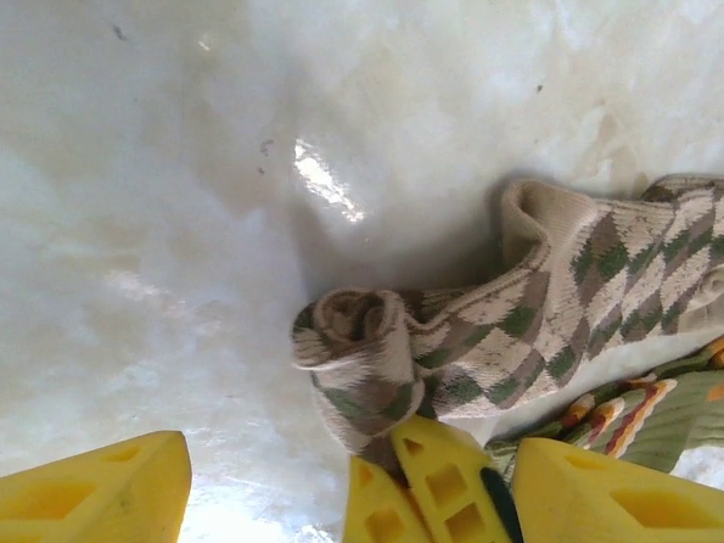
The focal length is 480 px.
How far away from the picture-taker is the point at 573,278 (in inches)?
6.46

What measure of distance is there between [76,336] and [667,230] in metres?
0.200

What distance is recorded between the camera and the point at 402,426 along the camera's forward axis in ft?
0.476

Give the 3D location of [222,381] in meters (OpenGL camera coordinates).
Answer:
(-0.042, -0.033, -0.142)

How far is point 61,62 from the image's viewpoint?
0.086 m

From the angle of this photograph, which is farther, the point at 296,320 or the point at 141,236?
the point at 296,320

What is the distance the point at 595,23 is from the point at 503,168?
1.75 inches

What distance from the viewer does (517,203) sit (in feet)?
0.492

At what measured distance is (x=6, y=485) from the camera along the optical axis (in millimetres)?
67

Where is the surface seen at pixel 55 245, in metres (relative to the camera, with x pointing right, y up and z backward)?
(-0.066, 0.006, -0.101)

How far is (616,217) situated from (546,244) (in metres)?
0.040

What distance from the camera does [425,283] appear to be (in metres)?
0.158

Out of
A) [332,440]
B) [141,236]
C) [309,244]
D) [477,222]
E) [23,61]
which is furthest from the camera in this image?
[332,440]

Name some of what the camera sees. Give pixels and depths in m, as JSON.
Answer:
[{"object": "green sock", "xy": [685, 414], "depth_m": 0.310}]

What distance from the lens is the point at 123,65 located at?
3.55 inches

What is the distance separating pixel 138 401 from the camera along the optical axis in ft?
0.434

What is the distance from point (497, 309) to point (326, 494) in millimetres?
116

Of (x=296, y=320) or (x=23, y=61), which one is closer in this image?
(x=23, y=61)
